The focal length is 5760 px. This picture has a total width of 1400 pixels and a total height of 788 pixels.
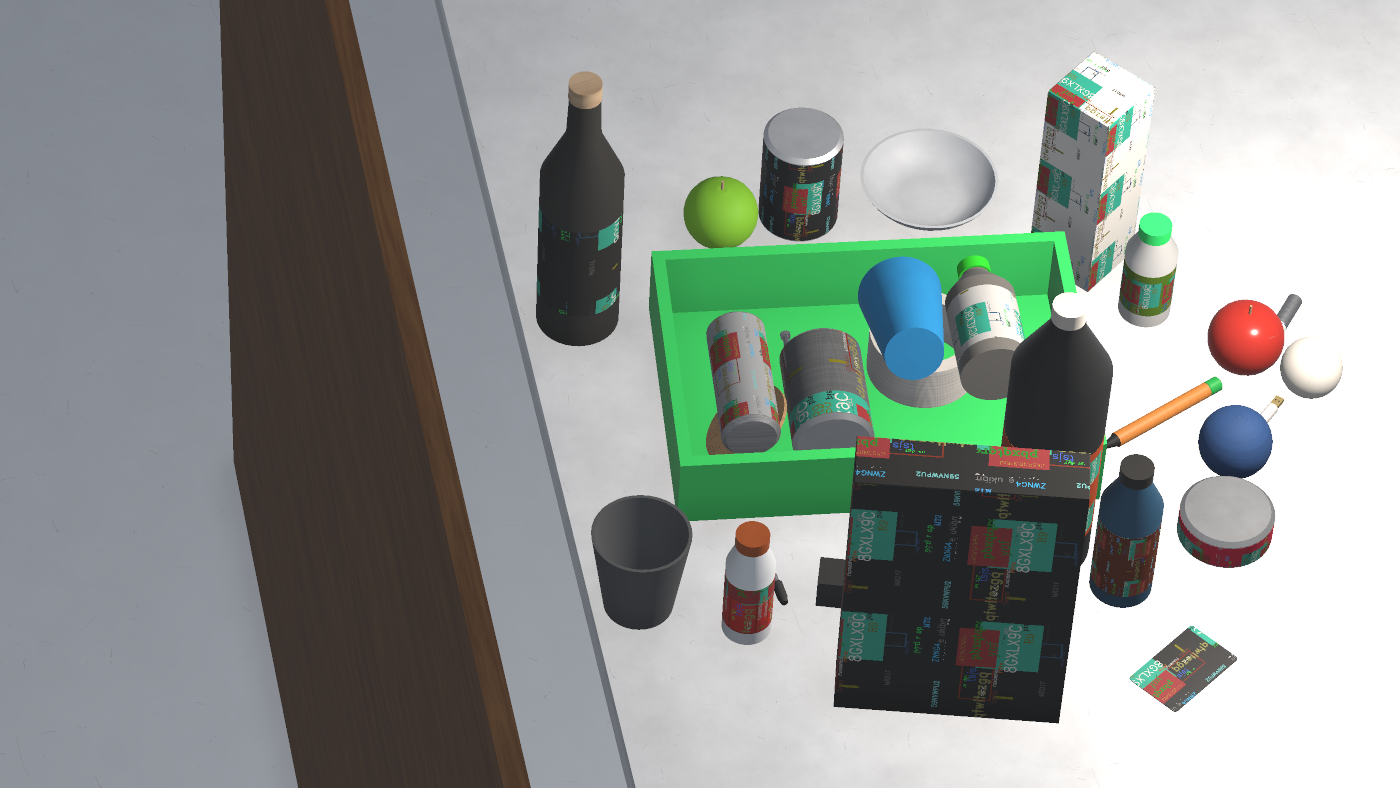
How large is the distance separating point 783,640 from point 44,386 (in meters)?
1.623

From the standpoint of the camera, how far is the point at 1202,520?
509.9 centimetres

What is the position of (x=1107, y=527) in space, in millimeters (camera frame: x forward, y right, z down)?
(5008, 354, 116)

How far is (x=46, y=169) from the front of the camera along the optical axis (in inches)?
261.77

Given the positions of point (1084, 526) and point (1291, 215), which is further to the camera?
point (1291, 215)

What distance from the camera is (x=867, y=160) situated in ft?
17.677

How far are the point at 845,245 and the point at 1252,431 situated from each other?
414 mm

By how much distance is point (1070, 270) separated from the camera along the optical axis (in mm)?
5240

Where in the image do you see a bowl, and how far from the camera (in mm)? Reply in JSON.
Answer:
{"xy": [929, 179], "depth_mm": 5409}

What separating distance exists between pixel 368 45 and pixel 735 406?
1816 millimetres

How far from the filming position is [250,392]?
19.823ft

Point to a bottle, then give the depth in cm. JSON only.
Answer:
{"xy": [1148, 272], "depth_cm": 524.5}

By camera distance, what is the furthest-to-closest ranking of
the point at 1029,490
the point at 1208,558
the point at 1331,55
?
the point at 1331,55 > the point at 1208,558 > the point at 1029,490

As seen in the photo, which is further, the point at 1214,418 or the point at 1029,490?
the point at 1214,418

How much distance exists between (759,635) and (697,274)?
1.294ft

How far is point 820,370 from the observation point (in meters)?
5.144

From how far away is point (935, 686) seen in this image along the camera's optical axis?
4.955 meters

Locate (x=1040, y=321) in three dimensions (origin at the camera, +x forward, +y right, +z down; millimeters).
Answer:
(5295, 313, -67)

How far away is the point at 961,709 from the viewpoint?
4.977m
